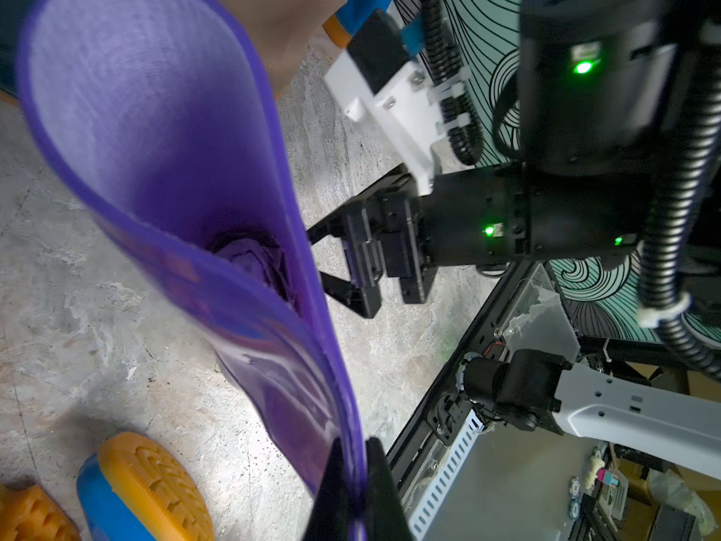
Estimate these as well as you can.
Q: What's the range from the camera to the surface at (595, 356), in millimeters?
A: 680 millimeters, roughly.
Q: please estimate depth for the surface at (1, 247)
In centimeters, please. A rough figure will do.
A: Roughly 23 centimeters.
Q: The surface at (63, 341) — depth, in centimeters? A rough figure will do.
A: The depth is 24 centimeters.
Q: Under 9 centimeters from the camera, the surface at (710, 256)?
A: No
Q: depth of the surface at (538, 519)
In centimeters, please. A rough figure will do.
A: Approximately 55 centimeters.
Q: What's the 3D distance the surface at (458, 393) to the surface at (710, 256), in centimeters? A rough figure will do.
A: I get 37 centimeters.
